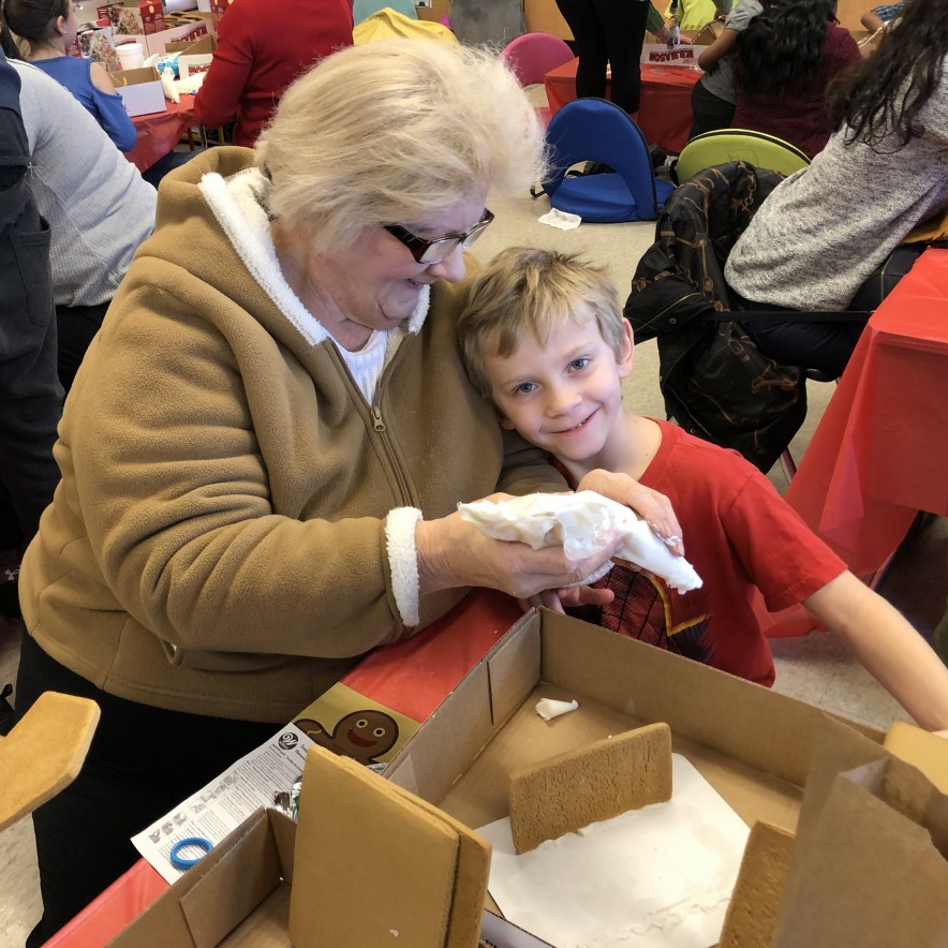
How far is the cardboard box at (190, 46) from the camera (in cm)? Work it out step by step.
Edges: (165, 52), (215, 41)
Real size ≈ 29.4 cm
Size in pixels = sqrt((215 - 165)^2 + (52 - 41)^2) = 51 px
Focal length ≈ 910 px
Depth = focal length * real size / size in pixels = 910 * 29.4 / 51 = 524.6 cm
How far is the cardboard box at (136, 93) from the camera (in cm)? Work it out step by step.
Edges: (134, 69), (146, 116)
Real size ≈ 21.8 cm
Size in pixels = sqrt((146 - 134)^2 + (116 - 69)^2) = 49 px
Depth = focal length * real size / size in pixels = 910 * 21.8 / 49 = 404.9 cm
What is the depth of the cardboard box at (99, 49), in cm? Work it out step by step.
Edges: (99, 27), (109, 71)
Real size ≈ 23.5 cm
Size in pixels = sqrt((109 - 99)^2 + (71 - 27)^2) = 45 px
Depth = focal length * real size / size in pixels = 910 * 23.5 / 45 = 475.2 cm
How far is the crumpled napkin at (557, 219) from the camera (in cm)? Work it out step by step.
Edges: (540, 215), (579, 227)
Real size ≈ 22.2 cm
Size in pixels = sqrt((579 - 540)^2 + (227 - 215)^2) = 41 px
Depth = focal length * real size / size in pixels = 910 * 22.2 / 41 = 492.7 cm
